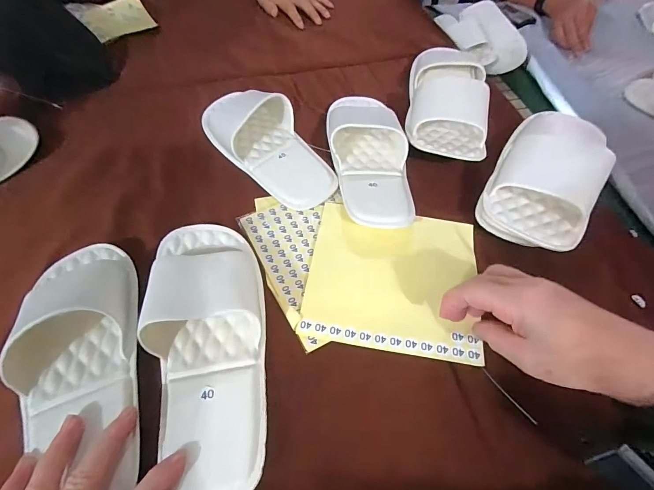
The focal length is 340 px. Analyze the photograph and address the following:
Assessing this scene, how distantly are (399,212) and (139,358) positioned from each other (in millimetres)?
280

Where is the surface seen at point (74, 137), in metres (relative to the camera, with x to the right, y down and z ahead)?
(-0.332, -0.141, 0.446)

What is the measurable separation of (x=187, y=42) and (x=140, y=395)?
1.868 feet

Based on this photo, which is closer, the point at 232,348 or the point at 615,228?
the point at 232,348

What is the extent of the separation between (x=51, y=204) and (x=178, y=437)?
334 millimetres

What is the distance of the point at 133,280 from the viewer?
327mm

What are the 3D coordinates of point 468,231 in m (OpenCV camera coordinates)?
(0.157, -0.015, 0.376)

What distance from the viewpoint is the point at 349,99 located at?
482 millimetres

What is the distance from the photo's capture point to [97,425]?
0.255 metres

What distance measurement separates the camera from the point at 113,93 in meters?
0.501

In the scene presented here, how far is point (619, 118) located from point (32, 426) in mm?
963

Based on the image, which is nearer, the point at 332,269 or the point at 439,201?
the point at 332,269

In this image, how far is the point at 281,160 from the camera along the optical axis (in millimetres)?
416

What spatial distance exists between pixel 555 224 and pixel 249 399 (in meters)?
0.340

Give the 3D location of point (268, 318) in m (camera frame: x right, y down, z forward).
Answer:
(-0.055, 0.069, 0.319)

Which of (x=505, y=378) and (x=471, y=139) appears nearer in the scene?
(x=505, y=378)

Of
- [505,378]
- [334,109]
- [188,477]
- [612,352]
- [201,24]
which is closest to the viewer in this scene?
[612,352]

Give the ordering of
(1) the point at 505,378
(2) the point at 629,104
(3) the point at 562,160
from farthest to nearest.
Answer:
(2) the point at 629,104, (3) the point at 562,160, (1) the point at 505,378

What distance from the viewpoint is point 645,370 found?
0.201 meters

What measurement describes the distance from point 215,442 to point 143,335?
0.349 ft

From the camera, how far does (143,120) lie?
47.9 centimetres

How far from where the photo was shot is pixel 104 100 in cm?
49.0

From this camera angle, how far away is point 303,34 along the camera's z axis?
610 millimetres
